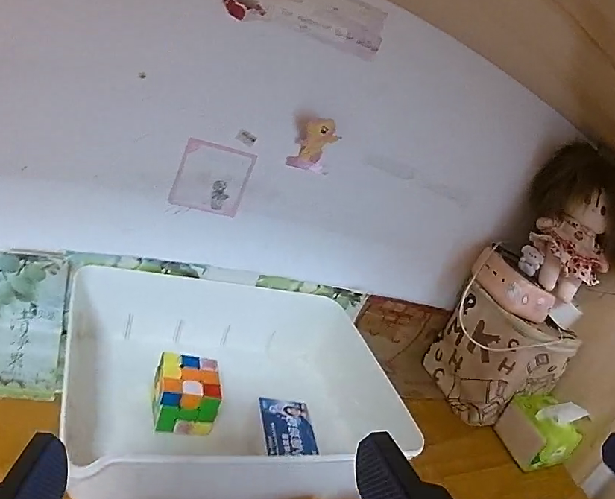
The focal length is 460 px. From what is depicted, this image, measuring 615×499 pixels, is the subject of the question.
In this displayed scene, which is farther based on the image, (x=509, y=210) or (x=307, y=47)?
(x=509, y=210)

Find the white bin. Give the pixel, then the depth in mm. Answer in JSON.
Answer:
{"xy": [385, 409], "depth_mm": 434}

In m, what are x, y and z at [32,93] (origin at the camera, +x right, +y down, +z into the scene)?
(-0.230, -0.148, 0.333)

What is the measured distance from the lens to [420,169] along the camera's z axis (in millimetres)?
531

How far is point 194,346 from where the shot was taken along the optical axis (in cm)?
51.1

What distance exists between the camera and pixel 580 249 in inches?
22.23

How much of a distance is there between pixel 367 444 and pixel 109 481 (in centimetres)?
23.8

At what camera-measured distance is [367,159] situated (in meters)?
0.498

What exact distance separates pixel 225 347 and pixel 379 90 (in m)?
0.344

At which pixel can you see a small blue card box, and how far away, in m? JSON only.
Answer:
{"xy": [286, 426], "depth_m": 0.409}

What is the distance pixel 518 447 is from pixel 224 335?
1.442 feet

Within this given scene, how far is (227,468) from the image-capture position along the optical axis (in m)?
0.288

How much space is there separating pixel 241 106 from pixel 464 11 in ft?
0.933

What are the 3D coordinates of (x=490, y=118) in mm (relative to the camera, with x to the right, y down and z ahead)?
(237, -170, 536)

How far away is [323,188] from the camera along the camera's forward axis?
494 mm

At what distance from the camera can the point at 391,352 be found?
0.664 meters

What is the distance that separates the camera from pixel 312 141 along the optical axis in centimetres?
45.7
